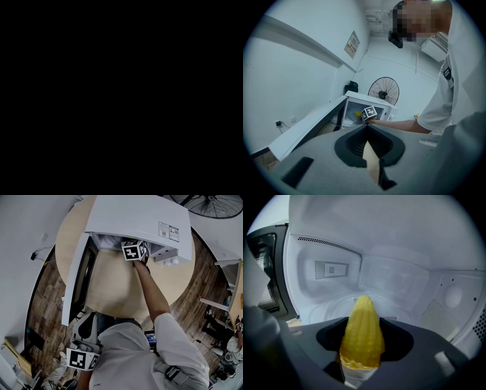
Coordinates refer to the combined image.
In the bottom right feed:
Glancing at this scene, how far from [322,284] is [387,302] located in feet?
0.846

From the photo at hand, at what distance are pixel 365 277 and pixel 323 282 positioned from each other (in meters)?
0.198

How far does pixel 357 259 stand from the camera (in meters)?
0.253

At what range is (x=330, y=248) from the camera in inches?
5.04

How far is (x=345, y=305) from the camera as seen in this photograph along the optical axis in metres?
0.175

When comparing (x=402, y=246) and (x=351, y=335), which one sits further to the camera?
(x=402, y=246)

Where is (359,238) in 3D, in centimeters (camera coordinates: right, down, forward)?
(-1.7, -17.7, 15.2)

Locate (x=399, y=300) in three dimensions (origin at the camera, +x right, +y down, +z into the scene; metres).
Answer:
(0.147, 0.039, 0.222)

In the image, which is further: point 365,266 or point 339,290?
point 365,266

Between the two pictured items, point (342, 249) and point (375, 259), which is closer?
point (342, 249)

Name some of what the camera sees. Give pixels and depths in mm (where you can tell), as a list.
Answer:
- glass turntable (328, 305)
- yellow corn cob (362, 326): 74 mm

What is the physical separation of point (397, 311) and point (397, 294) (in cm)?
7.5

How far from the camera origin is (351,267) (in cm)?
25.7

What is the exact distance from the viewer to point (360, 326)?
0.074 m

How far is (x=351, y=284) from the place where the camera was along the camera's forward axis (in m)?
0.286

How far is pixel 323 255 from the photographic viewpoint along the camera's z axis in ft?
0.422

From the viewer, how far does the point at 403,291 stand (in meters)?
0.210

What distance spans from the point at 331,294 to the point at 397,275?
0.894 feet
